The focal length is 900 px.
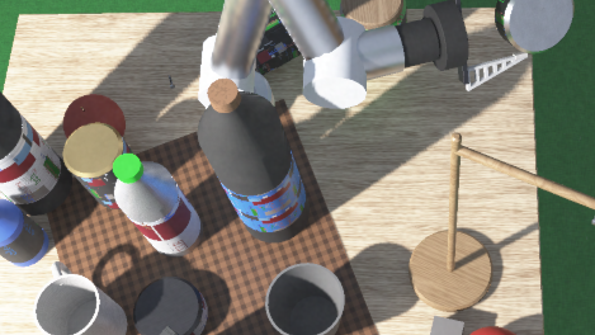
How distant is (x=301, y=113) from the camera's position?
1.22 metres

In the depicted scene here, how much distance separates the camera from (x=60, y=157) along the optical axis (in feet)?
3.95

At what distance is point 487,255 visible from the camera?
1083 millimetres

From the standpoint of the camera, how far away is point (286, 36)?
123.7cm

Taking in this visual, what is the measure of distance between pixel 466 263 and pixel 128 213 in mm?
403

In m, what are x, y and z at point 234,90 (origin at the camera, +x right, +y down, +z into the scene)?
(-0.061, -0.074, 0.881)

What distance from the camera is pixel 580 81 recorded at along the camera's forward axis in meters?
2.08

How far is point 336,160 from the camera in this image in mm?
1181

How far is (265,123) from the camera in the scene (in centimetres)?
92.7

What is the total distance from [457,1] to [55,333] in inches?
23.70

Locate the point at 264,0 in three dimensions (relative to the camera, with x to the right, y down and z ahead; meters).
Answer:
(-0.034, -0.175, 0.958)

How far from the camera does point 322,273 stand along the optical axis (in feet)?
3.42

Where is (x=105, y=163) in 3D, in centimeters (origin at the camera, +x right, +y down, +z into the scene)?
(-22.8, -0.5, 109.9)

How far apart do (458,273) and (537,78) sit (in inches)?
45.02

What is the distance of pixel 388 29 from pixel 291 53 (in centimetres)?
29.8

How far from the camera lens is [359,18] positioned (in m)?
1.12
